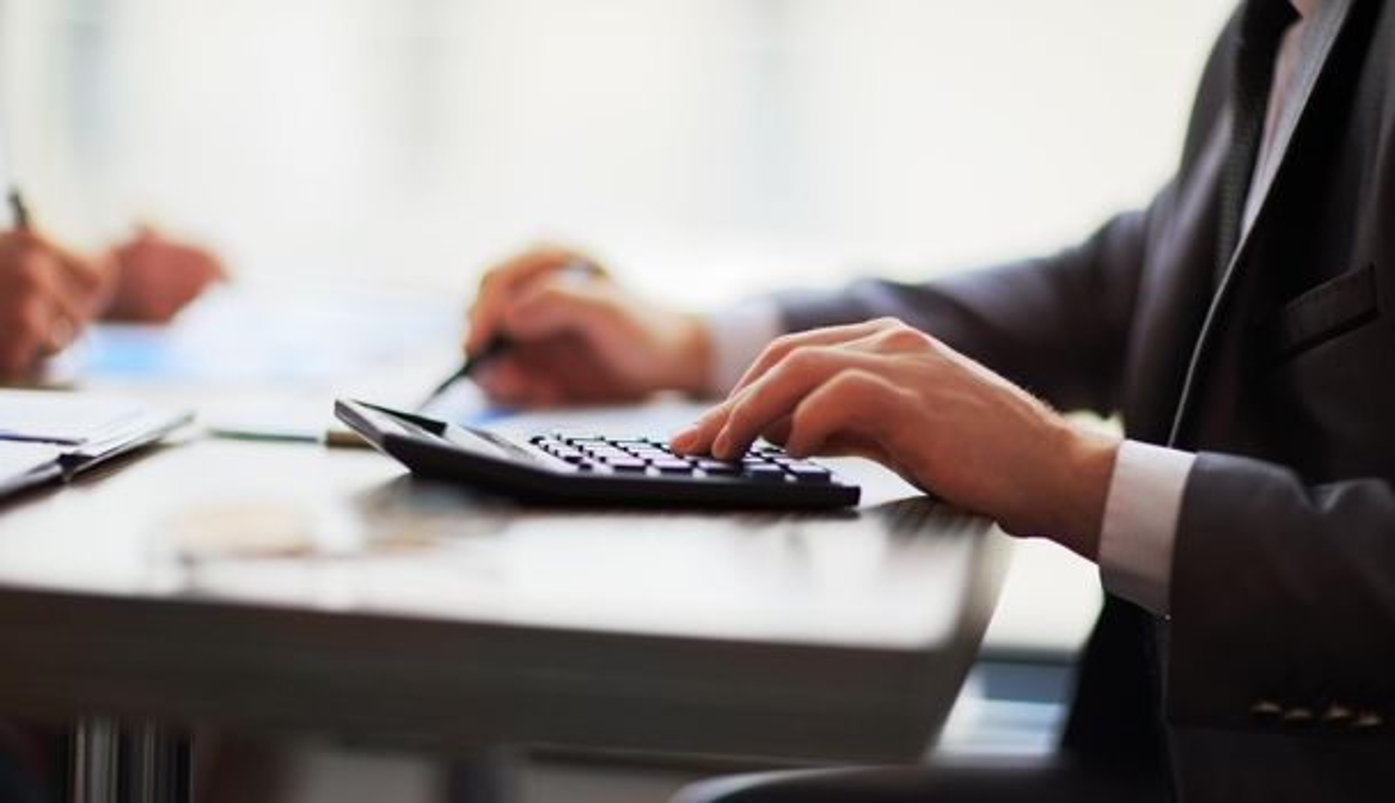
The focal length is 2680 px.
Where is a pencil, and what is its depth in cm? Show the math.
Pixel: (503, 340)
Edge pixels: (421, 404), (588, 262)
Apparent size = sqrt((588 - 421)^2 + (404 - 262)^2) = 219 px
Actual size: about 10.4 cm
Distance = focal length * actual size / apparent size = 2680 * 10.4 / 219 = 127.3 cm
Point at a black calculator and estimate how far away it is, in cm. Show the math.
Pixel: (593, 464)
Edge pixels: (336, 414), (854, 496)
Apparent size = sqrt((854 - 336)^2 + (496 - 414)^2) = 524 px
Actual size: about 18.1 cm
Distance = focal length * actual size / apparent size = 2680 * 18.1 / 524 = 92.6 cm
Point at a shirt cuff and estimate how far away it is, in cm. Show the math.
Pixel: (1143, 524)
Edge pixels: (1134, 602), (1152, 446)
Apparent size = sqrt((1152 - 1134)^2 + (602 - 446)^2) = 157 px
Actual size: about 5.4 cm
Distance = focal length * actual size / apparent size = 2680 * 5.4 / 157 = 92.2 cm
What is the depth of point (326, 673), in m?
0.751
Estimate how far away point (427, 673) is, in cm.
74.8
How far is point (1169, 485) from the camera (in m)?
0.921
